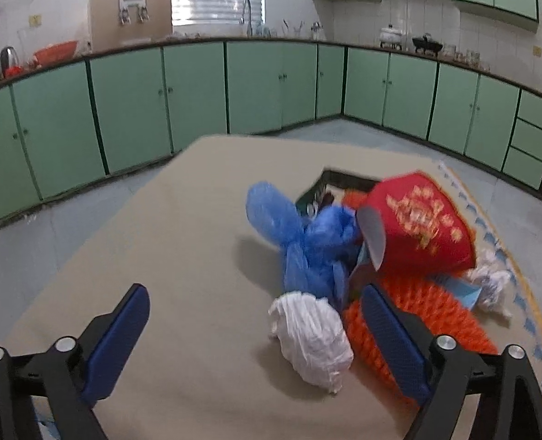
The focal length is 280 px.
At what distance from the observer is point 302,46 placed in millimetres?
1906

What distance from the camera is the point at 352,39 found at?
257.1 cm

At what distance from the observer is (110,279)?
0.247 m

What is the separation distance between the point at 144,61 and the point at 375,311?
1632mm

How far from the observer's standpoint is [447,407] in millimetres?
46

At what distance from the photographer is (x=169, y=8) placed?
132.5 centimetres

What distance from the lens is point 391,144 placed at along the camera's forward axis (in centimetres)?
206.6

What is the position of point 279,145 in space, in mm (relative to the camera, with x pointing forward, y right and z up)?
(543, 18, 146)

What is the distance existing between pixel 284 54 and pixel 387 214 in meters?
2.064

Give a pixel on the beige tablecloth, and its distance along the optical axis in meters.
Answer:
(182,242), 0.301 meters

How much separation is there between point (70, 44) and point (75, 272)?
1381 millimetres

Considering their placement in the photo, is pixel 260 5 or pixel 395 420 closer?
pixel 395 420

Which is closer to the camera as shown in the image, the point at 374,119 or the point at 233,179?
the point at 233,179

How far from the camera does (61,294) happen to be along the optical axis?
22.4cm

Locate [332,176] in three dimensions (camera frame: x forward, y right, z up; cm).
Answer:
(25.7, 5.8, 4.1)

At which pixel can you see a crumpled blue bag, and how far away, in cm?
(301,235), 22.5 cm

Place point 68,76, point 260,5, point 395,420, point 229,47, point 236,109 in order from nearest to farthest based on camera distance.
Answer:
point 395,420, point 68,76, point 229,47, point 236,109, point 260,5

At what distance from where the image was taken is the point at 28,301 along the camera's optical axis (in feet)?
2.362

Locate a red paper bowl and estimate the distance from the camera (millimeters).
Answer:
(421, 231), 174 millimeters

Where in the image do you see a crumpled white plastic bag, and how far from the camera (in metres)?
[313, 341], 0.164 metres

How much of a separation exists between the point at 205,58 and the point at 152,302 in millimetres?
1667
